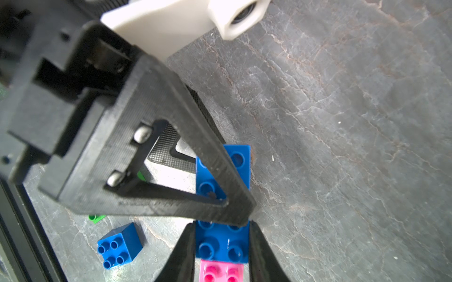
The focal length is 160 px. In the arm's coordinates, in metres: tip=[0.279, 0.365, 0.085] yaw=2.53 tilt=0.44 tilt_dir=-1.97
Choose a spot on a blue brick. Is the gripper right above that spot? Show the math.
Blue brick: at (222, 244)
Where the gripper would land: (223, 231)
Error right in the image ≈ 0.001 m
Error up in the image ≈ -0.004 m
Image right, in the arm's axes = (cos(yaw), sin(yaw)) = (cos(2.53), sin(2.53)) = (-0.819, 0.574)
Image up, in the arm's axes = (-sin(yaw), cos(yaw)) = (-0.574, -0.819)
Move = error right * image right + error up * image up = 0.001 * (-0.819, 0.574) + (-0.004) * (-0.574, -0.819) = (0.001, 0.004) m
Goal = tip + move = (0.279, 0.365) + (0.001, 0.004) = (0.280, 0.369) m
Length of the move = sqrt(0.001^2 + 0.004^2) = 0.004 m
Lined up (within 0.02 m)? 0.004 < 0.02, so yes
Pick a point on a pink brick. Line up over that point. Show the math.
Pink brick: at (221, 271)
Where the gripper would land: (223, 231)
Error right in the image ≈ 0.000 m
Error up in the image ≈ -0.022 m
Image right, in the arm's axes = (cos(yaw), sin(yaw)) = (cos(2.53), sin(2.53)) = (-0.819, 0.574)
Image up, in the arm's axes = (-sin(yaw), cos(yaw)) = (-0.574, -0.819)
Move = error right * image right + error up * image up = 0.000 * (-0.819, 0.574) + (-0.022) * (-0.574, -0.819) = (0.013, 0.018) m
Goal = tip + move = (0.279, 0.365) + (0.013, 0.018) = (0.292, 0.383) m
Length of the move = sqrt(0.013^2 + 0.018^2) = 0.022 m
Already lined up (within 0.02 m)? 0.022 >= 0.02, so no
